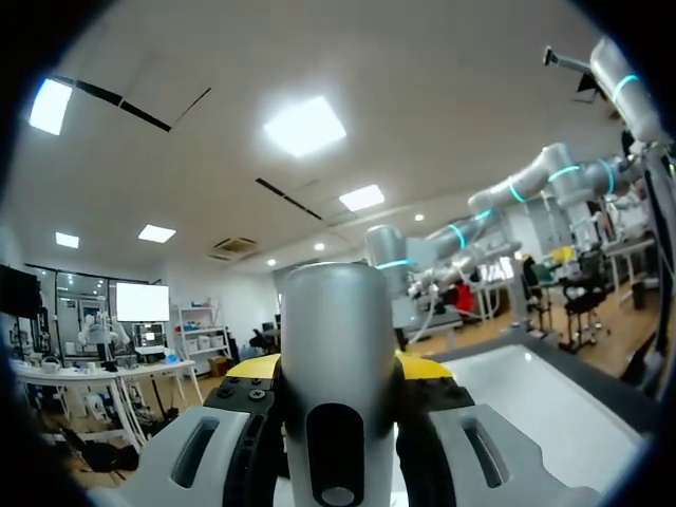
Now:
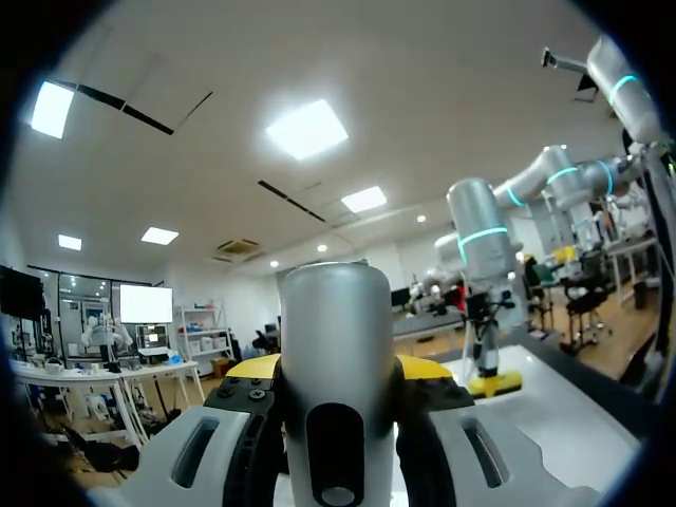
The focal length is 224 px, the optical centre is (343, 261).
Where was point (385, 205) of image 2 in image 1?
[382, 204]
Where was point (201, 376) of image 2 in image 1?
[198, 375]
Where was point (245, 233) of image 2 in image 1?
[243, 232]
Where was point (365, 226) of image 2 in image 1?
[363, 225]
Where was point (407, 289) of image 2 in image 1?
[405, 288]
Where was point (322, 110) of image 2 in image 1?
[320, 107]
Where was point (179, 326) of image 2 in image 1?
[176, 325]
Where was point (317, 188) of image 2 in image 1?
[314, 186]
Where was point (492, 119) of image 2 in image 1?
[491, 119]
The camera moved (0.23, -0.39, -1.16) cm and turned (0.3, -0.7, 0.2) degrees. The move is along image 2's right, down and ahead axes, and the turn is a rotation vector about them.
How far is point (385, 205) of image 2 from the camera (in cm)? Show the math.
In image 1: (382, 204)
Lens distortion: small
Without the rotation = (382, 204) rotated by (-0.3, 0.7, -0.2) degrees = (385, 205)
Parallax in x = 385 − 385 = 0 px, too small to triangulate
Depth by eye ≈ 381.6 cm
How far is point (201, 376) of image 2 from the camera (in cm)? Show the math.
In image 1: (198, 375)
Lens distortion: too large to triangulate
Depth by eye ≈ 335.0 cm
